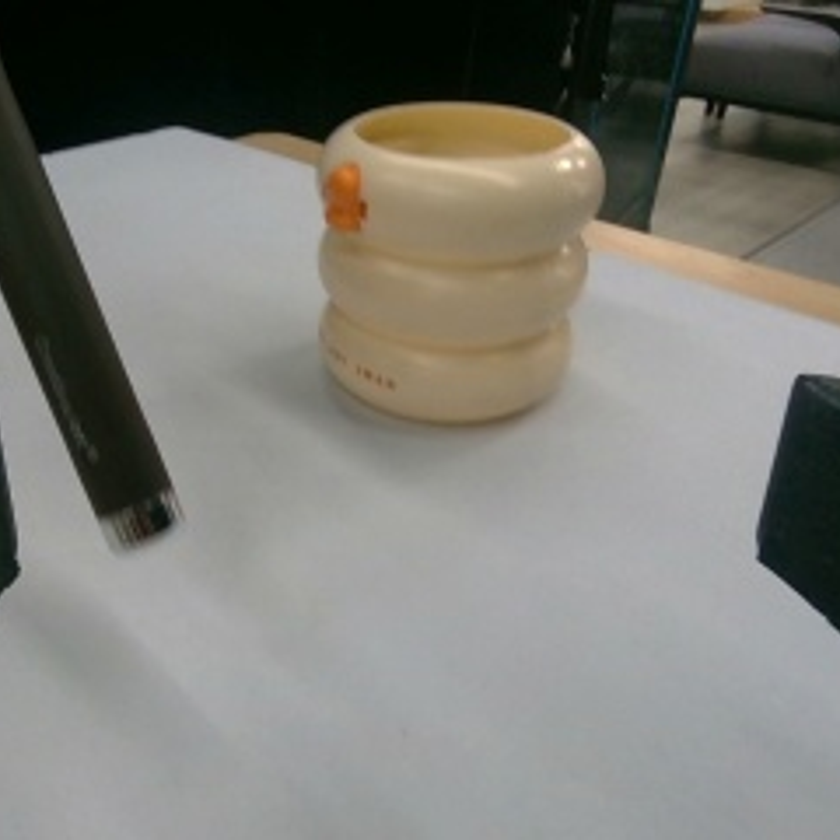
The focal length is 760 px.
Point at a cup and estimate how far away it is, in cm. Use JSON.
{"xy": [463, 183], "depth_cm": 23.6}
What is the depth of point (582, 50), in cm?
141.2
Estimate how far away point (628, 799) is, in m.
0.17
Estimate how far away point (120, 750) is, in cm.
18.2
